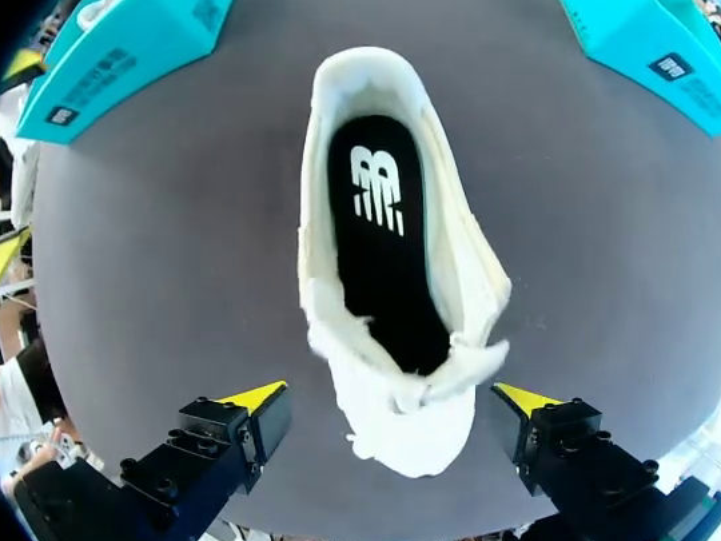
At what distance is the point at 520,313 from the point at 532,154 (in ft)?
0.46

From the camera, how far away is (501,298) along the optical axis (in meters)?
0.10

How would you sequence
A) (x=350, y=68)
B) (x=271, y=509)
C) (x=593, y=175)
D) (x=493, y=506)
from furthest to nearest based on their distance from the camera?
1. (x=271, y=509)
2. (x=493, y=506)
3. (x=593, y=175)
4. (x=350, y=68)

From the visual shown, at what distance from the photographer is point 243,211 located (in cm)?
22.0

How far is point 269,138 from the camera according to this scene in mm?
211

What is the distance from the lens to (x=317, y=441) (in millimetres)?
240

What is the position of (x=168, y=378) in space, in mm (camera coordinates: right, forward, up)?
(-224, 251, -118)

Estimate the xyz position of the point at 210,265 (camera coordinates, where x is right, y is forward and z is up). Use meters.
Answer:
(-0.136, 0.229, 0.006)

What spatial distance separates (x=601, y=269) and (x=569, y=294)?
4.8cm

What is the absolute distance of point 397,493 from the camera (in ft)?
0.80

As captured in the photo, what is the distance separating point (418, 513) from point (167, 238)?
420 mm

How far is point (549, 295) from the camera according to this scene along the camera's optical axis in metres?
0.20

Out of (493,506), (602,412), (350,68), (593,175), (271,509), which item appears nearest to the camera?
(350,68)

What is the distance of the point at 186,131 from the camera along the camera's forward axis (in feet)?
0.71

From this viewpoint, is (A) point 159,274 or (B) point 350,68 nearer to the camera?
(B) point 350,68

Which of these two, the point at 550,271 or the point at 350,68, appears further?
the point at 550,271

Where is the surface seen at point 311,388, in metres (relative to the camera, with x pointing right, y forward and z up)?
(-0.045, 0.233, -0.104)

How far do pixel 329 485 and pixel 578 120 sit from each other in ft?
1.53

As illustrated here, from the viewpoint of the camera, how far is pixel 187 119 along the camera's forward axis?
0.22 m

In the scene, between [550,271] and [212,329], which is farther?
[212,329]

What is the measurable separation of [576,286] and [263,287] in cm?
27.8

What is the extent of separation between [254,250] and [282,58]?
0.602 feet

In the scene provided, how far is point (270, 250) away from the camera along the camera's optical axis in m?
0.22
